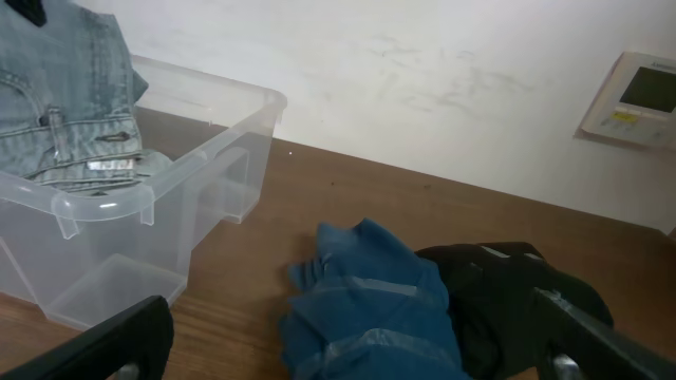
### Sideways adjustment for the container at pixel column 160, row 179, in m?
About 0.101m left.

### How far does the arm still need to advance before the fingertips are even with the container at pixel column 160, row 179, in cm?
Roughly 10.8cm.

